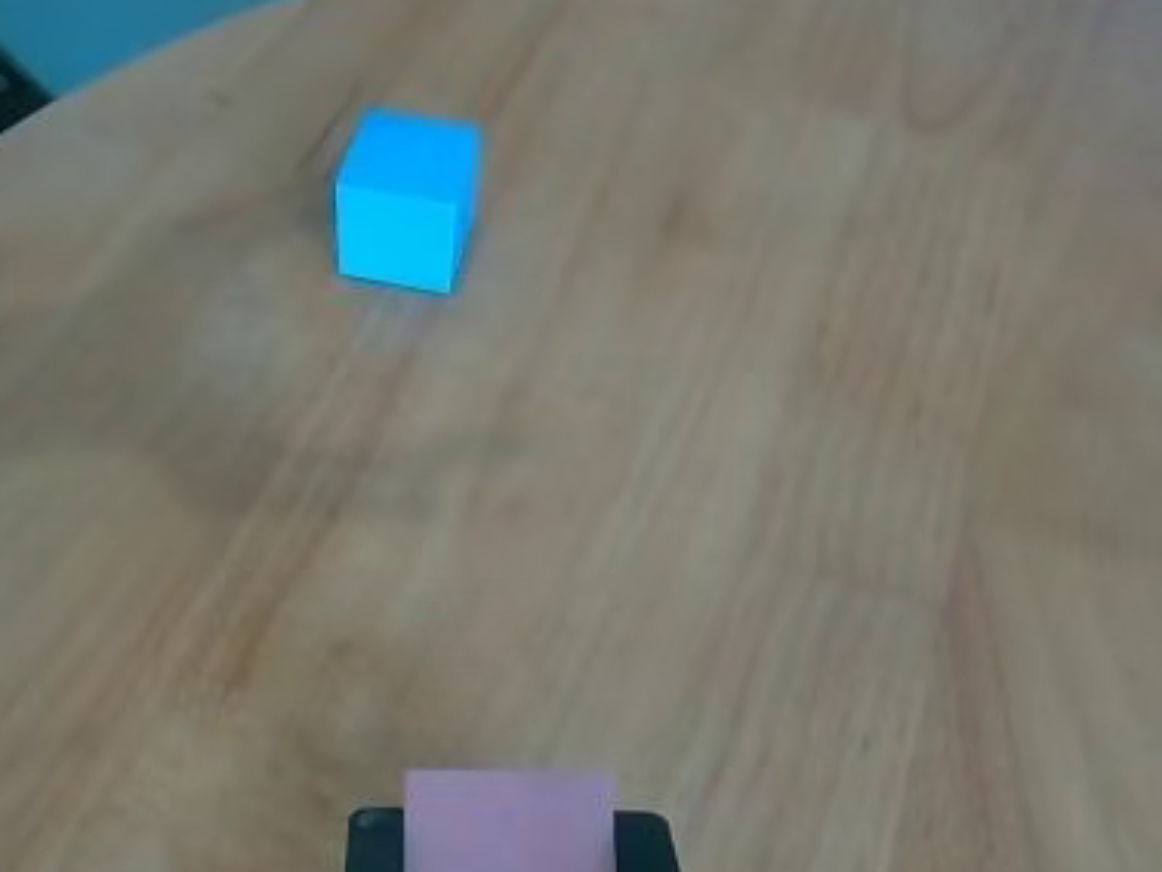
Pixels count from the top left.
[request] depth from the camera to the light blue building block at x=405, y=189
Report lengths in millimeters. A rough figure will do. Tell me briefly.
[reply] It's roughly 294 mm from the lens.
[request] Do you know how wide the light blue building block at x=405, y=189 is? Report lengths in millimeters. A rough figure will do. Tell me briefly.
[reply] Somewhere near 34 mm.
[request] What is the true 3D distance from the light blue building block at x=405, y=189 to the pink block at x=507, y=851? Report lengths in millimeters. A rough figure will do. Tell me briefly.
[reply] Around 180 mm, point to point.
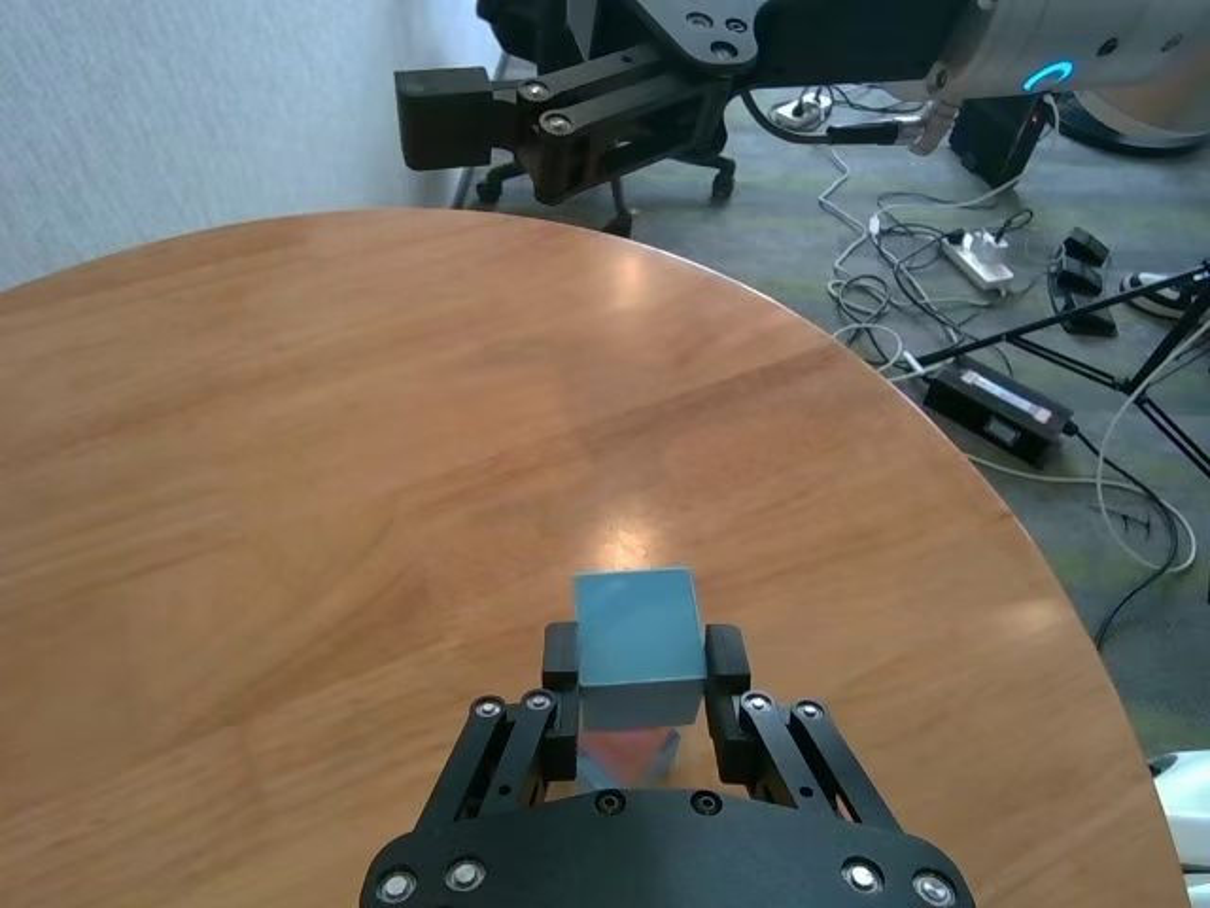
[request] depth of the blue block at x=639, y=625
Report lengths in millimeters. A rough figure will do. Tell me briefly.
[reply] It's roughly 178 mm from the lens.
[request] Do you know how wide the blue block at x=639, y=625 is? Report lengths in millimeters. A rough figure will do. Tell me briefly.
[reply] Somewhere near 28 mm.
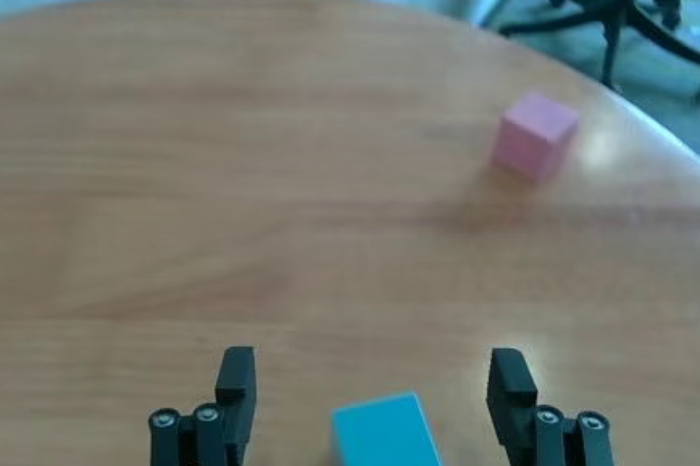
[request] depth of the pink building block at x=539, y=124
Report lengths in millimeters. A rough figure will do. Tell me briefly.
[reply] It's roughly 323 mm from the lens.
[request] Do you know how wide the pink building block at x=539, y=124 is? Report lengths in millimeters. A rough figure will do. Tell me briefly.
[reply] Somewhere near 38 mm.
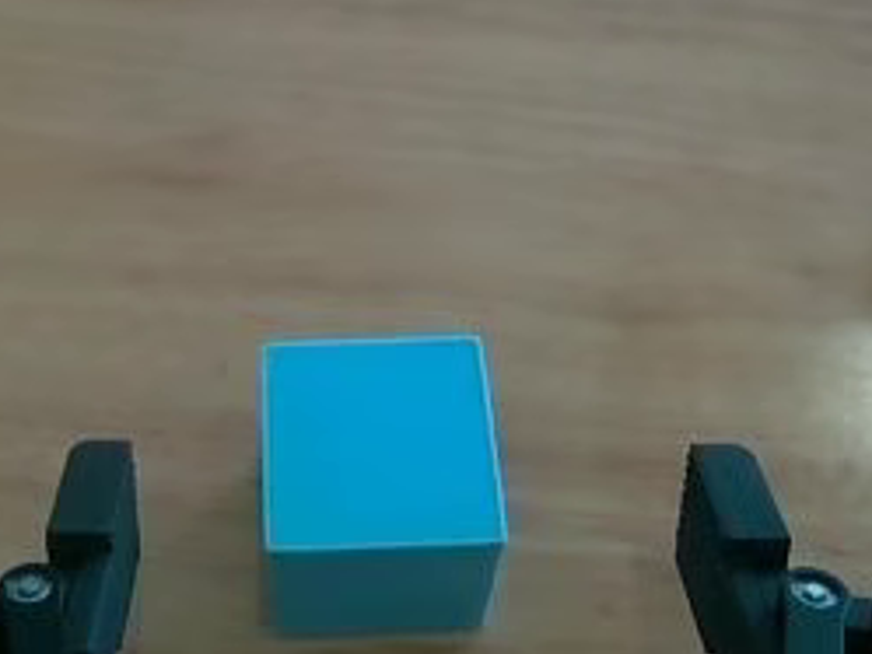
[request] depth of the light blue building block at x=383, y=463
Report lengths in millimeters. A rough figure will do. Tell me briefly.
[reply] It's roughly 176 mm from the lens.
